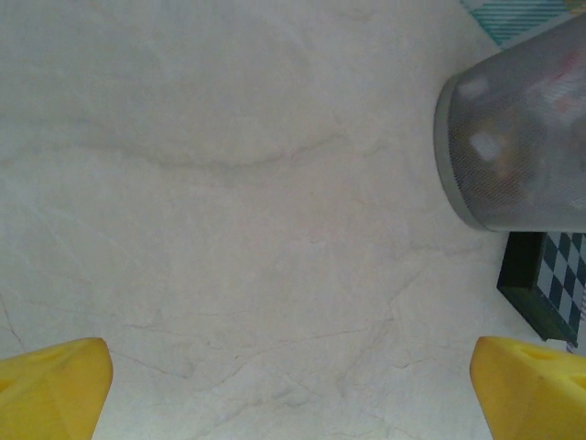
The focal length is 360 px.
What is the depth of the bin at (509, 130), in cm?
38.4
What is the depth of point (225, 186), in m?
0.261
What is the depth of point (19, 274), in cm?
18.9
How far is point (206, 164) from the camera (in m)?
0.254
